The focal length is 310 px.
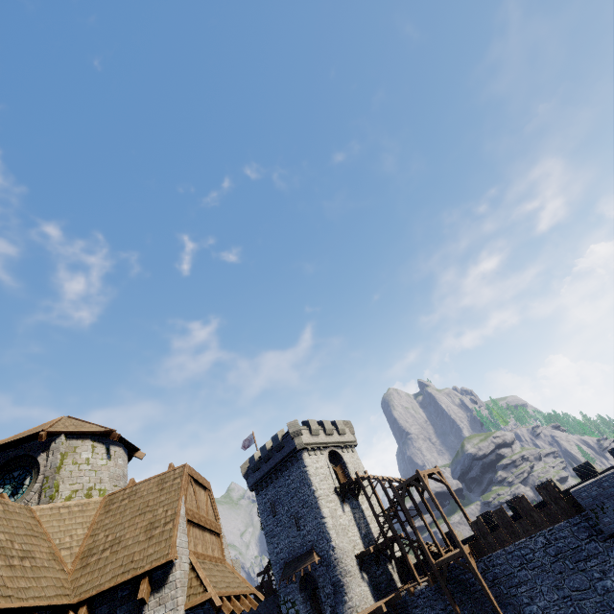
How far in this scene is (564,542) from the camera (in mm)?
20656

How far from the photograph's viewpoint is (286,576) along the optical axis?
30.7m

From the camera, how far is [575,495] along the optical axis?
809 inches

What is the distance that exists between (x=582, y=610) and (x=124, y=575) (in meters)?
27.6

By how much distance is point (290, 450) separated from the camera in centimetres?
3475

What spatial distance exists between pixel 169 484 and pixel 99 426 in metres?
5.34

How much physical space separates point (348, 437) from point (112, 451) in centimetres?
3234

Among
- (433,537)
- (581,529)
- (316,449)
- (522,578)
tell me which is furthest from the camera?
(316,449)

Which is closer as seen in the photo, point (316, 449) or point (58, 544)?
point (58, 544)

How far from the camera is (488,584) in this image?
22844mm

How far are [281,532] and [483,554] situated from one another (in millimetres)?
19756

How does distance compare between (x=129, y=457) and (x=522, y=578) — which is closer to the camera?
(x=129, y=457)

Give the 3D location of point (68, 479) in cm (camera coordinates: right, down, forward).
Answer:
(-892, 644, 1148)

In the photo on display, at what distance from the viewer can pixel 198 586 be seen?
8.59 meters

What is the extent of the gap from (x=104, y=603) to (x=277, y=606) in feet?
116

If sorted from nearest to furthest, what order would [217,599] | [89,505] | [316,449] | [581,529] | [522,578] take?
1. [217,599]
2. [89,505]
3. [581,529]
4. [522,578]
5. [316,449]

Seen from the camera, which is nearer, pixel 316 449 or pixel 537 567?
pixel 537 567

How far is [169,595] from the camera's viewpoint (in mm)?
8141

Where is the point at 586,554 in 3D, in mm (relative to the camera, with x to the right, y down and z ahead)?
(18076, 15968, 19844)

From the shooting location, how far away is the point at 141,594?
7812 millimetres

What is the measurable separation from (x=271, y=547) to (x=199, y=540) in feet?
95.4

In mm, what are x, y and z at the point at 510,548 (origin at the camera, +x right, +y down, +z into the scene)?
(14941, 17684, 22500)

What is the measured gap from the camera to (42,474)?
11.3 meters
